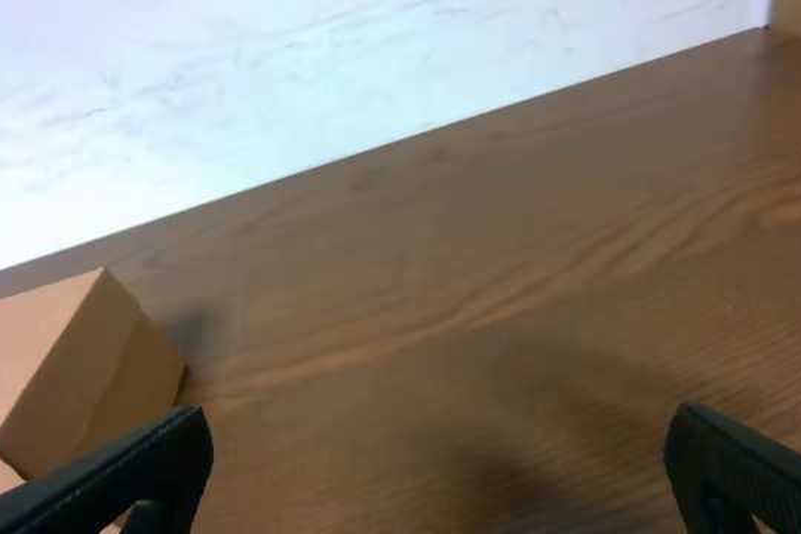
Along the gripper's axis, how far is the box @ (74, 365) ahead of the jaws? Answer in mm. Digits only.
144
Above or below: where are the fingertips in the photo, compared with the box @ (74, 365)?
below
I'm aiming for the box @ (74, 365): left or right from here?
left
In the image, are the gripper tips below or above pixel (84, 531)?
above
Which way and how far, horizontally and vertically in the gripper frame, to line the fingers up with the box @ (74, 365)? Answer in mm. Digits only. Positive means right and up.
(-201, -90)
